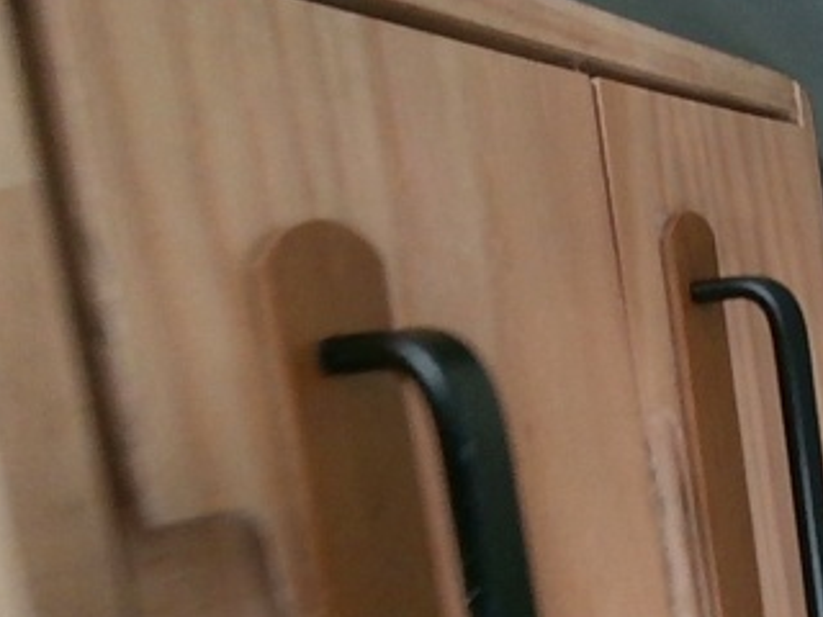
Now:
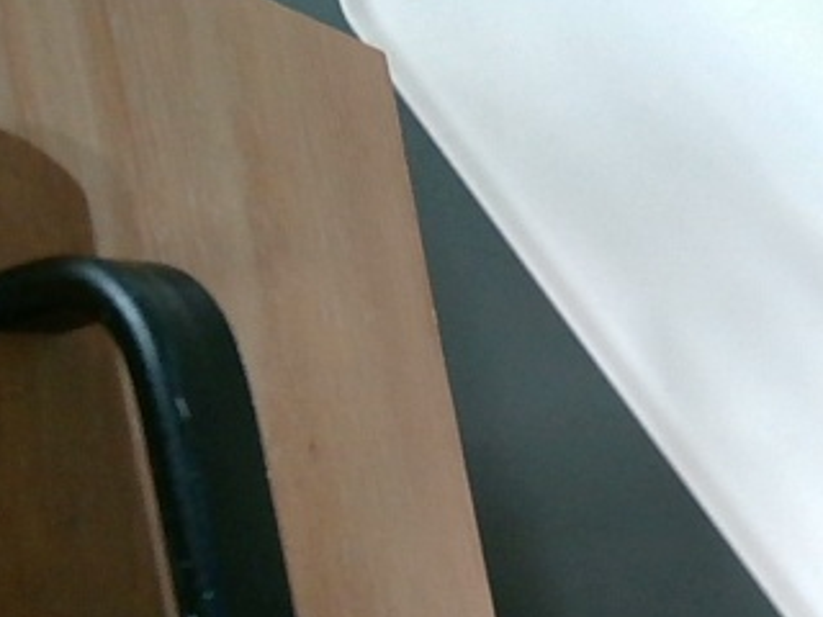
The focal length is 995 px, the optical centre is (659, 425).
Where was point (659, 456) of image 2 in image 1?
out of view
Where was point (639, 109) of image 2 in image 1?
out of view
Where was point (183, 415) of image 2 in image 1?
moved
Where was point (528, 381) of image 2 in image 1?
out of view
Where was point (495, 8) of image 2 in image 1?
out of view
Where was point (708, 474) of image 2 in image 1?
out of view
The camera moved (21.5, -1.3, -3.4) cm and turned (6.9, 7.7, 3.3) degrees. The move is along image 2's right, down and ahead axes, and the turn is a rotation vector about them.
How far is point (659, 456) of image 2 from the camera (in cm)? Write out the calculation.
Match in image 1: out of view, so can't triangulate
Estimated depth ≈ 38.0 cm
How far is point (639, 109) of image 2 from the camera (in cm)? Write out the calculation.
Match in image 1: out of view, so can't triangulate
Estimated depth ≈ 37.1 cm
